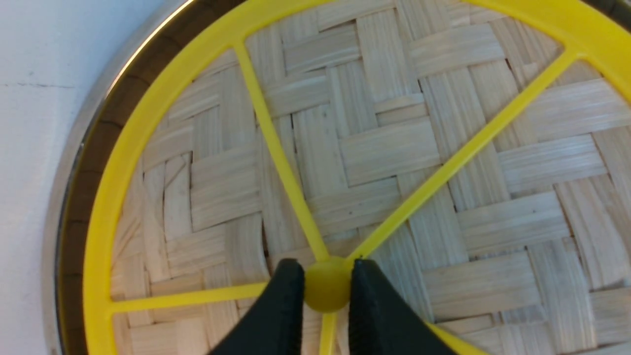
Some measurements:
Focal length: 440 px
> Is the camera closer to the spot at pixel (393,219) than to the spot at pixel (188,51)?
Yep.
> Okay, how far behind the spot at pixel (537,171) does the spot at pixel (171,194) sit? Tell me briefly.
2 centimetres, approximately.
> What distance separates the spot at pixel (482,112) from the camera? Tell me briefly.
Estimated at 13 centimetres.
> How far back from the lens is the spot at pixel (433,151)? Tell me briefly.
Around 13 centimetres.
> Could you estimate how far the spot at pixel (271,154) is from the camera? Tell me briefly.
13 centimetres.
